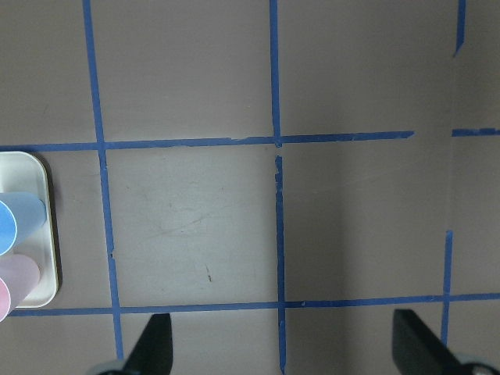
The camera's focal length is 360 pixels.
### Should you shift left or right to be lined up with the cup at pixel [23, 215]?
Left.

### How far ahead, along the approach direction, is the cup at pixel [23, 215] from the gripper fingers? A rough figure will do. Spell it out.
Thirty centimetres.

